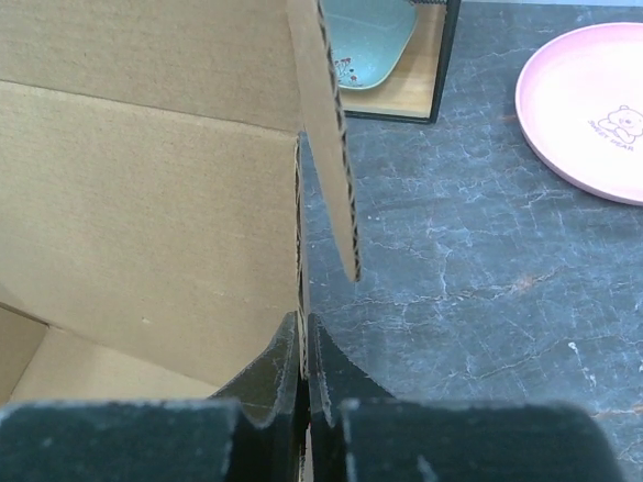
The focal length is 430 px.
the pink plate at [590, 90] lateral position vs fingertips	right by 10.4 in
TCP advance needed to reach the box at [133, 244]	1.6 in
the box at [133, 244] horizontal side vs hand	left
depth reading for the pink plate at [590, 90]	15.6 in
